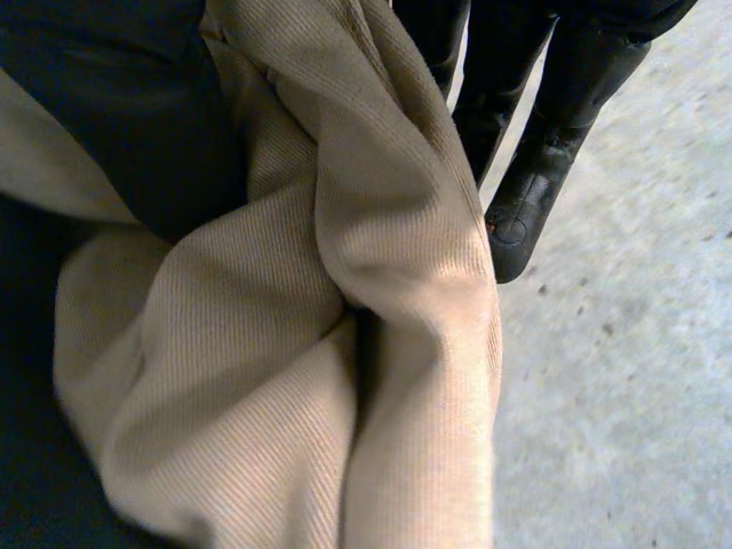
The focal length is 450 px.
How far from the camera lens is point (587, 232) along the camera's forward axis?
1.476 feet

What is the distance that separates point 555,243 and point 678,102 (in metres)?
0.174

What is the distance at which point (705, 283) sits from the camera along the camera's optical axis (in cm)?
43.3

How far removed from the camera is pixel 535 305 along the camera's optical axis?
0.463 meters

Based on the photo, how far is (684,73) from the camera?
0.426 metres

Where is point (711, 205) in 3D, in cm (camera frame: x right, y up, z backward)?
(33.6, 6.3, -42.8)

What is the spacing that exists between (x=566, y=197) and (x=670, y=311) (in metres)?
0.152

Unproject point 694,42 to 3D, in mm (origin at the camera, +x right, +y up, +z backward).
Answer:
(315, 216, -423)

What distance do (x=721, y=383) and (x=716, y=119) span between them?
25.5cm

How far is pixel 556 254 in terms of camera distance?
0.456m

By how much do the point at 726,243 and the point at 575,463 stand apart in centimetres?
26.4

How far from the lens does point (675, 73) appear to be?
0.427 metres

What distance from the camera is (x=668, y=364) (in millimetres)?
444

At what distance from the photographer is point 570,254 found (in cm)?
45.4

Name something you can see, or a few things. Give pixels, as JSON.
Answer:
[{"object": "tan cloth", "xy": [378, 287]}]
